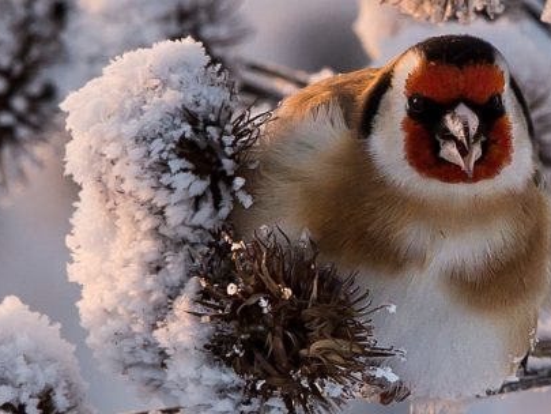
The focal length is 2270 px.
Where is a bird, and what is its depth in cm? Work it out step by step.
Pixel: (419, 207)
Edge pixels: (350, 72), (509, 377)
Size in the image = √((509 − 350)² + (377 − 72)²) = 344 px
Actual size ≈ 6.2 cm
Depth = focal length × actual size / size in the image = 2270 × 6.2 / 344 = 40.9 cm
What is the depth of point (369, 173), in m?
0.406
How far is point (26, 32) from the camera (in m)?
0.484
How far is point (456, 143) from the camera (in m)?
0.394
